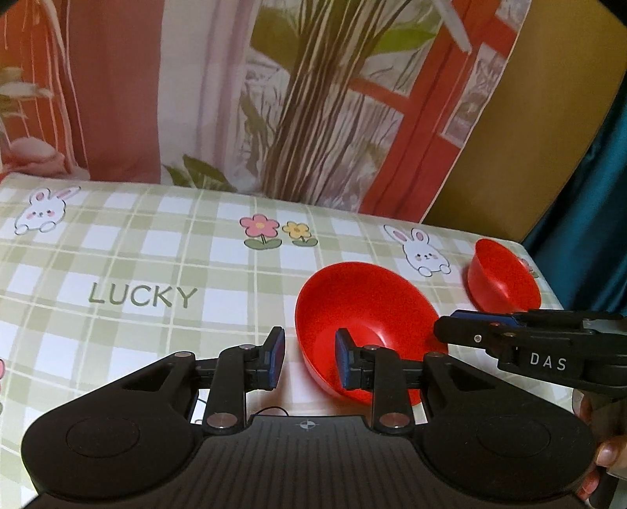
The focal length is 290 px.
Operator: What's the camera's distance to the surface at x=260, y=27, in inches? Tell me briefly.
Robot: The surface at x=260, y=27 sits 8.0 inches from the camera.
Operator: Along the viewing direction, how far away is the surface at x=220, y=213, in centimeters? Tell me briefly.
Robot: The estimated depth of the surface at x=220, y=213 from the camera is 27.9 centimeters.
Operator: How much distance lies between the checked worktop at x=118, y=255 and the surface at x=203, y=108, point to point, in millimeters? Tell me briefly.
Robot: The distance separating the checked worktop at x=118, y=255 and the surface at x=203, y=108 is roughly 173 millimeters.
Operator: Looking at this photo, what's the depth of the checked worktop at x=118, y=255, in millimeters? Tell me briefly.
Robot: The z-distance from the camera to the checked worktop at x=118, y=255 is 206 millimeters.
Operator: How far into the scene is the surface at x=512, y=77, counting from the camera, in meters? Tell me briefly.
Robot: The estimated depth of the surface at x=512, y=77 from the camera is 0.254 meters.
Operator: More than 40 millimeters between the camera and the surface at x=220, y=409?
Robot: Yes.
